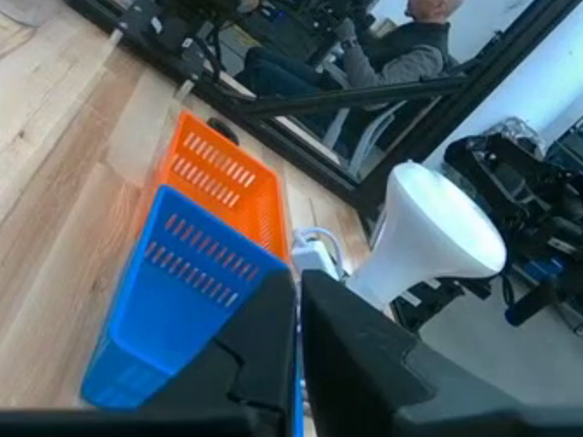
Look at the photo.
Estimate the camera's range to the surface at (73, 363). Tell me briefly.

11.6 in from the camera.

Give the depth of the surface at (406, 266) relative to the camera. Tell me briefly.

Depth: 14.8 in.

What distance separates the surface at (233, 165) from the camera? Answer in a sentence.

It's roughly 20.9 in from the lens.

